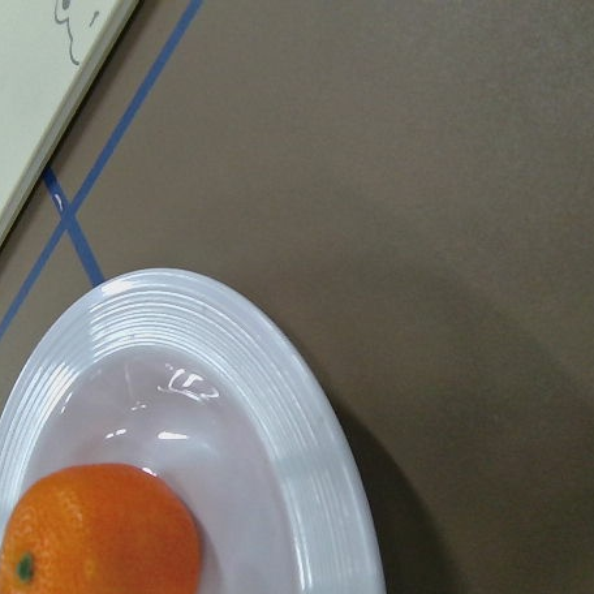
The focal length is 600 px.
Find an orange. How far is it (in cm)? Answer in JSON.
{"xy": [99, 547], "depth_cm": 19.1}
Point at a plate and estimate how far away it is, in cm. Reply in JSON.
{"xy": [163, 374], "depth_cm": 22.5}
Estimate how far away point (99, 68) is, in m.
0.348
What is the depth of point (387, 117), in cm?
20.8
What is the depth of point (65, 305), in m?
0.336
